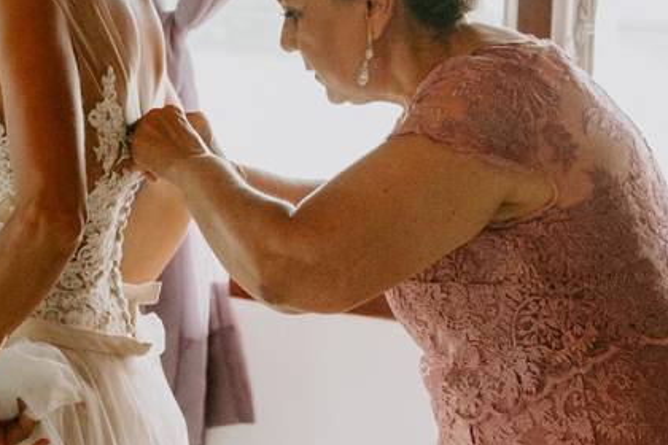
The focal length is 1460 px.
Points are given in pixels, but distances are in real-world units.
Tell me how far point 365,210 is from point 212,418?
3.79 feet

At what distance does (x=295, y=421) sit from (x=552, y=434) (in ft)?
3.56

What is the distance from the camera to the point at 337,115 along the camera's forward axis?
2490 mm

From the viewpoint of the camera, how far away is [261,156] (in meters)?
2.55

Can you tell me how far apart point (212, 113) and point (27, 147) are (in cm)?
110

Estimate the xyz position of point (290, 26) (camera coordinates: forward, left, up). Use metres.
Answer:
(1.52, 0.05, 0.21)

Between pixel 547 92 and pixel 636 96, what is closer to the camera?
pixel 547 92

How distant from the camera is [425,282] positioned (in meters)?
1.45

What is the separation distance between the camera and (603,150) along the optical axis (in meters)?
1.42

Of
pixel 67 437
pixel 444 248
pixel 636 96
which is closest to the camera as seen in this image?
pixel 444 248

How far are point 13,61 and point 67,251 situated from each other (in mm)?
205

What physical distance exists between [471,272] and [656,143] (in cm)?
95

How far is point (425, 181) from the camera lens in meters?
1.35

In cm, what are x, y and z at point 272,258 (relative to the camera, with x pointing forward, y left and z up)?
(139, 6, -3)

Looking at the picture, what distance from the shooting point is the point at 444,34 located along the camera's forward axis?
4.90ft

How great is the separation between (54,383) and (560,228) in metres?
0.59

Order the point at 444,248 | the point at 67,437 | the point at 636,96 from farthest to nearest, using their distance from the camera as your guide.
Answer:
the point at 636,96 > the point at 67,437 > the point at 444,248

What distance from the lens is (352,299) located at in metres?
1.39

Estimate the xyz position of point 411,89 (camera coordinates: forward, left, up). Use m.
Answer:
(1.51, -0.08, 0.14)

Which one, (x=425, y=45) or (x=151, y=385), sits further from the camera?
(x=151, y=385)

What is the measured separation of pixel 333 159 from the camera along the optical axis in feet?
8.22

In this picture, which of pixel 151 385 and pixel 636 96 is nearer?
pixel 151 385

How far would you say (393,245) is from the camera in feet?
4.47
